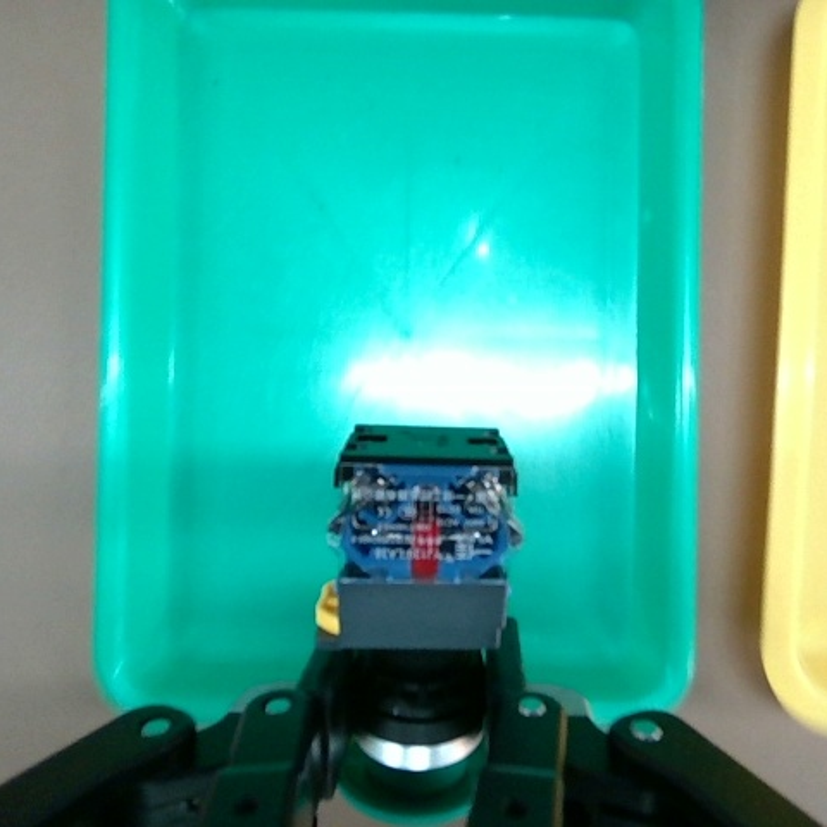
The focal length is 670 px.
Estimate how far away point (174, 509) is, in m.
0.297
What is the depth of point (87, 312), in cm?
29.8
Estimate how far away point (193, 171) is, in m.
0.299
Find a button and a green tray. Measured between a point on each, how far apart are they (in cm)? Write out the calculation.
Button: pixel (424, 526), depth ≈ 12.3 cm
Green tray: pixel (259, 259), depth ≈ 30.0 cm
Gap across the image ≈ 12.6 cm
Depth gap = 30.0 - 12.3 = 17.7 cm
Distance = sqrt(gap across the image^2 + depth gap^2) = sqrt(12.6^2 + 17.7^2) = 21.7 cm
